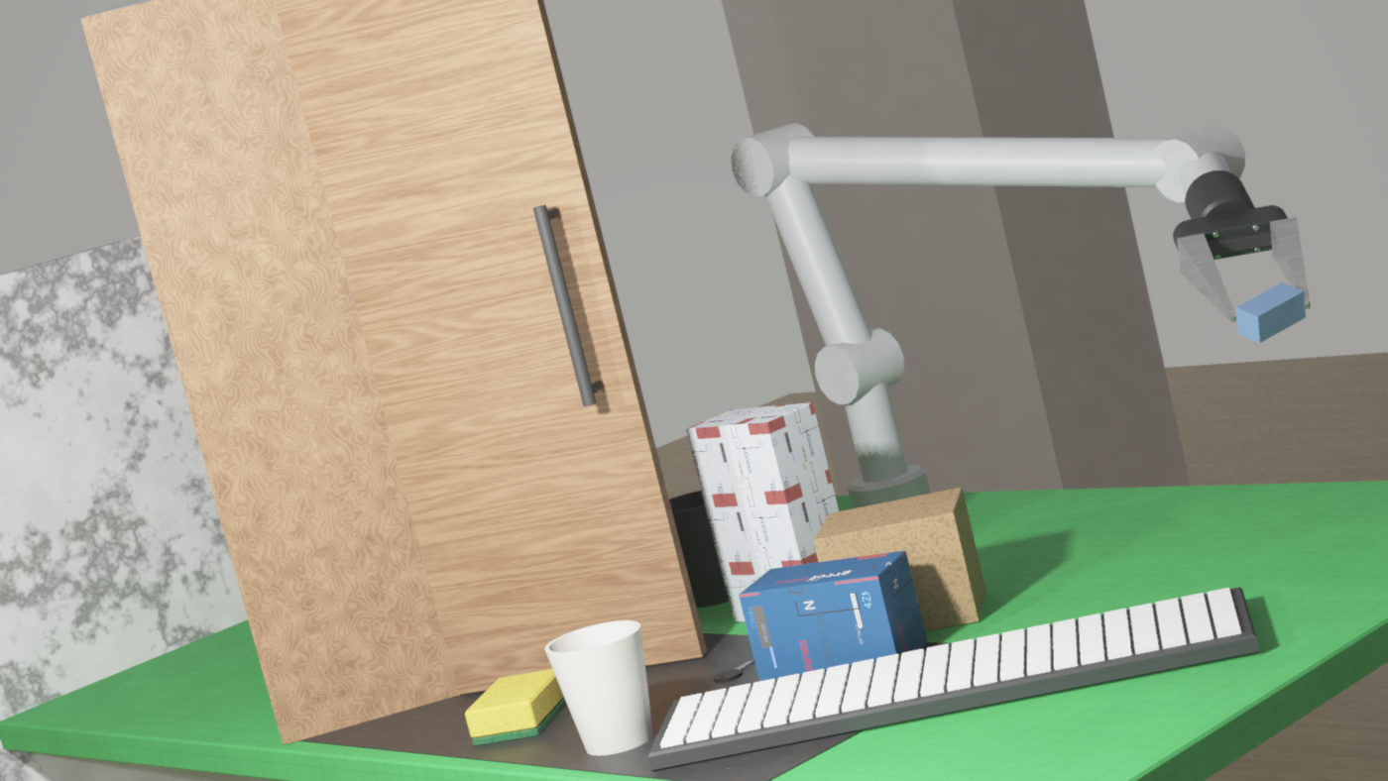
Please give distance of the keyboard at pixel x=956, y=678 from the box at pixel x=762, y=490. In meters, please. About 0.37 m.
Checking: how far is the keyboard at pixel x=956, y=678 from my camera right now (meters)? About 1.85 m.
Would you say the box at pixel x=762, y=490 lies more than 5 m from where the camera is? No.
